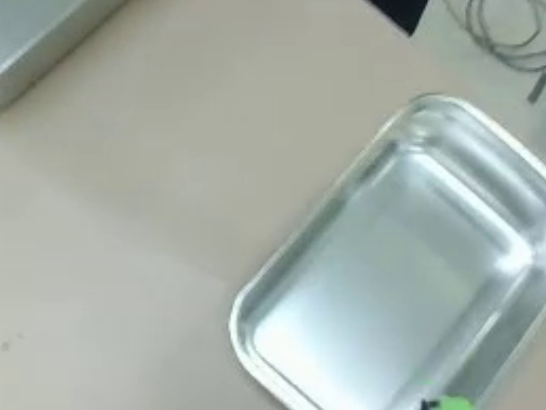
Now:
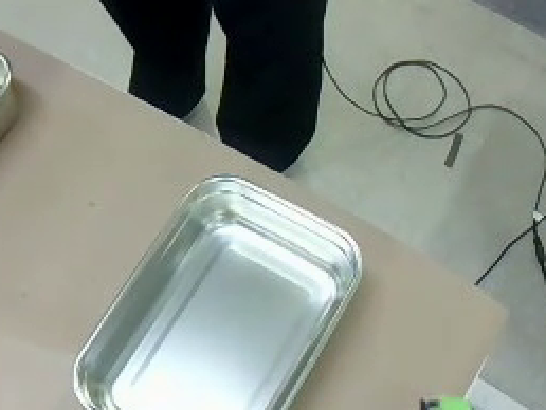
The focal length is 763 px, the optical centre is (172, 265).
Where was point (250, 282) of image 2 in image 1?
[437, 226]
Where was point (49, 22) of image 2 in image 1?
out of view
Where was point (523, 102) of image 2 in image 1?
out of view
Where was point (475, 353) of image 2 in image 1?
out of view
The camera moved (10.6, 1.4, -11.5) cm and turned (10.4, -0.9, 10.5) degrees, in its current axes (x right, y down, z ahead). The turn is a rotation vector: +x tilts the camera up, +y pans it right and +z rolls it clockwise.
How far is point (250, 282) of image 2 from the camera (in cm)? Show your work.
Same point in image 1: (437, 226)
Lens distortion: too large to triangulate
Depth ~ 53.8 cm
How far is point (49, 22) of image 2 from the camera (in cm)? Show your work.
Same point in image 1: out of view, so can't triangulate
Depth ~ 180.1 cm
